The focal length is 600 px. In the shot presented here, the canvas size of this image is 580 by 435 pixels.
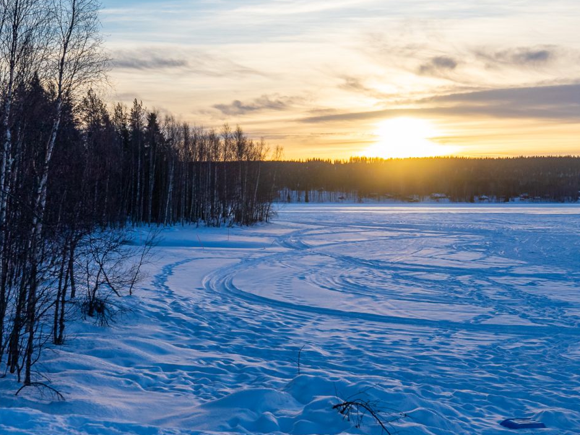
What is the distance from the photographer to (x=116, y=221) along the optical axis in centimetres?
4003

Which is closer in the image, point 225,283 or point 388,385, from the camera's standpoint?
point 388,385

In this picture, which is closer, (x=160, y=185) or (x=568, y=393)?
(x=568, y=393)

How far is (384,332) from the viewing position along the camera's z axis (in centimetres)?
1152

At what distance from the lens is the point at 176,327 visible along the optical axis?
12256 millimetres

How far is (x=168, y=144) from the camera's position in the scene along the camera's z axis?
163ft

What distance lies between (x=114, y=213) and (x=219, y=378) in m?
30.3

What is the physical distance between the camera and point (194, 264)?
2262 cm

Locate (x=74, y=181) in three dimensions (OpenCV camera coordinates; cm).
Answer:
(-415, -70, 1203)

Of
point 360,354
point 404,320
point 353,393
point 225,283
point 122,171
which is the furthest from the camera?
point 122,171

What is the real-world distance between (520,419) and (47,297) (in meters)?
6.82

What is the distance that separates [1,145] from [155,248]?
19973 millimetres

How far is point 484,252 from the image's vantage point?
2518 cm

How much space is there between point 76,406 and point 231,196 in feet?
132

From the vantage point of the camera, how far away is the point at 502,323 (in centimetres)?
1197

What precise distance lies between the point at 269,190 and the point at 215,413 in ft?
160

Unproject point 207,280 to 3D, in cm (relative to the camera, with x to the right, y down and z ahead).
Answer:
(-249, 192, 1851)

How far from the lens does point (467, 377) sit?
848cm

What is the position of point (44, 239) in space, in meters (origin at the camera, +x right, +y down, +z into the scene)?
(-3.71, 0.34, 9.52)

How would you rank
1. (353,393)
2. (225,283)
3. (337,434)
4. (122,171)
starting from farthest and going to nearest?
1. (122,171)
2. (225,283)
3. (353,393)
4. (337,434)

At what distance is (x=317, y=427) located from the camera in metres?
6.18

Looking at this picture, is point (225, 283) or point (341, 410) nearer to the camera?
point (341, 410)

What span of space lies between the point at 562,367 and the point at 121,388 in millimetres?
6519
